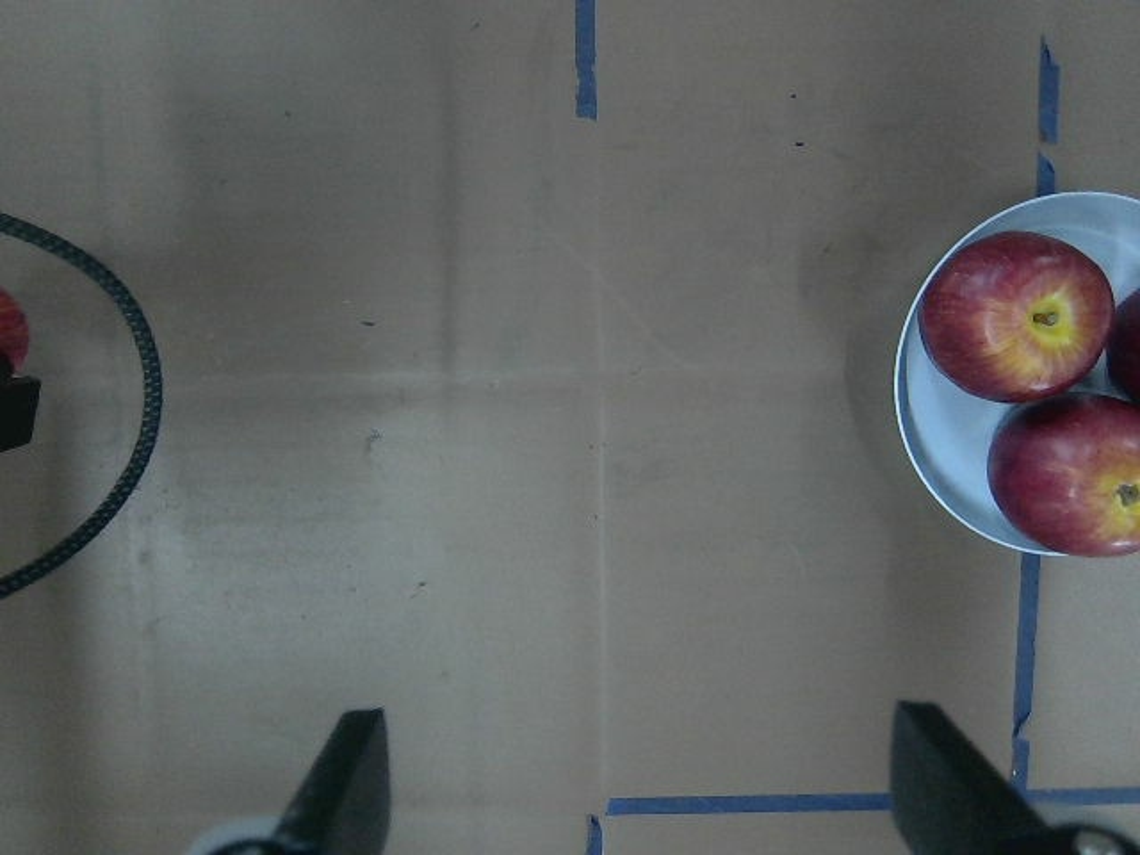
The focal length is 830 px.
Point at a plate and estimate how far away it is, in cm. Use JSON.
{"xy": [948, 426], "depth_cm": 42.5}
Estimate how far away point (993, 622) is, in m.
0.449
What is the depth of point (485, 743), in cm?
45.6
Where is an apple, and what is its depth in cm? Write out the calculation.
Location: (1016, 312)
Endpoints: (935, 276), (1098, 357)
Apparent size = √((1098 - 935)² + (357 - 276)²) = 182 px
Real size ≈ 7.7 cm
Depth = focal length × real size / apparent size = 830 × 7.7 / 182 = 35.1 cm
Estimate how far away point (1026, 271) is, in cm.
35.9
